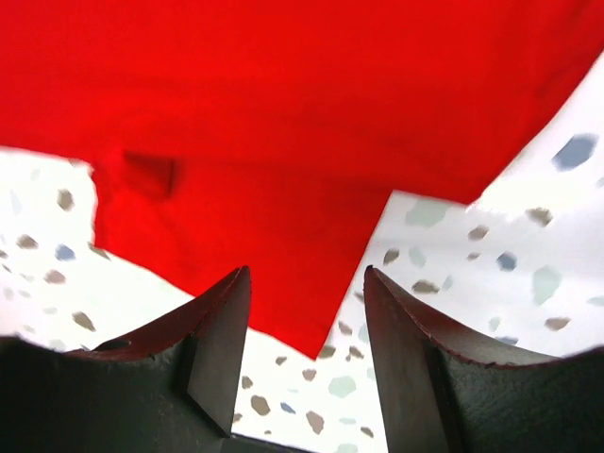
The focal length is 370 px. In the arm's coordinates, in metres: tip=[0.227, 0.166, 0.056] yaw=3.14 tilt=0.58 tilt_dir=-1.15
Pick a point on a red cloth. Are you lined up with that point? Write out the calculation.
Red cloth: at (248, 132)
Going straight down, the gripper lands at: (332, 233)
Offset right in the image ≈ -0.044 m
Offset up in the image ≈ 0.051 m
Image right, in the arm's axes = (cos(yaw), sin(yaw)) = (cos(3.14), sin(3.14)) = (-1.000, 0.002)
Image up, in the arm's axes = (-sin(yaw), cos(yaw)) = (-0.002, -1.000)
Move = offset right * image right + offset up * image up = -0.044 * (-1.000, 0.002) + 0.051 * (-0.002, -1.000) = (0.044, -0.051) m
New position = tip + move = (0.227, 0.166) + (0.044, -0.051) = (0.271, 0.115) m
Distance to move = sqrt(0.044^2 + (-0.051)^2) = 0.067 m
Lined up (within 0.02 m)? 0.067 >= 0.02, so no
